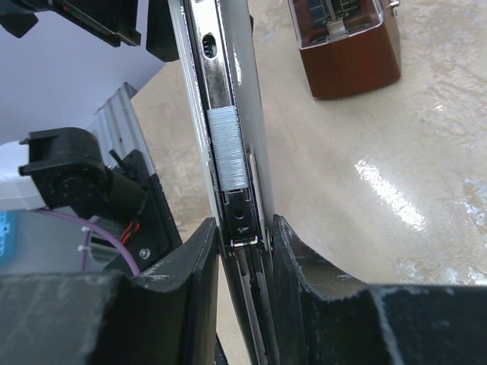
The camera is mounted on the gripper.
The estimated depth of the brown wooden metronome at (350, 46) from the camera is 10.8 inches.
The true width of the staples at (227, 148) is 0.5 inches.
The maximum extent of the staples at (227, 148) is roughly 1.4 inches.
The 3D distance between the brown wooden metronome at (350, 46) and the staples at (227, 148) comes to 8.3 inches.
